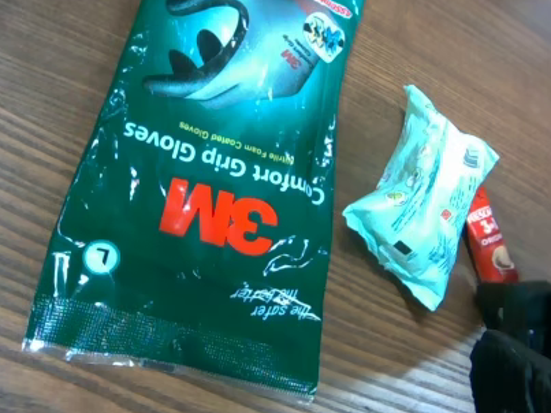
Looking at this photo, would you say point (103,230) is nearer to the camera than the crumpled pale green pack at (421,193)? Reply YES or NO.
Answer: YES
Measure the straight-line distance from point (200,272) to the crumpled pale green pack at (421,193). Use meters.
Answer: About 0.131 m apart.
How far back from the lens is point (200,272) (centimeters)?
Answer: It's roughly 21.3 cm from the lens.
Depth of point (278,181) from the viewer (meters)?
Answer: It's about 0.240 m away.
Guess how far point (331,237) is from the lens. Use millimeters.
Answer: 246 mm or so.
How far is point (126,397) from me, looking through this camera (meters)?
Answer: 0.199 m, roughly.
